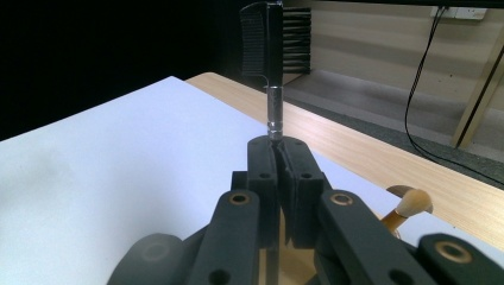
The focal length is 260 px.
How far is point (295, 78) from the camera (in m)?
2.051
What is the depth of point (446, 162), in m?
1.226
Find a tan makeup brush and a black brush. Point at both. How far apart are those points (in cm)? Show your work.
Tan makeup brush: at (415, 203), depth ≈ 11.2 cm
Black brush: at (275, 26), depth ≈ 9.3 cm
Offset across the image ≈ 9.3 cm
Depth offset = 11.2 − 9.3 = 1.9 cm
Straight-line distance = √(offset across the image² + depth offset²) = √(9.3² + 1.9²) = 9.5 cm
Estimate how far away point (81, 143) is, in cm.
42.8
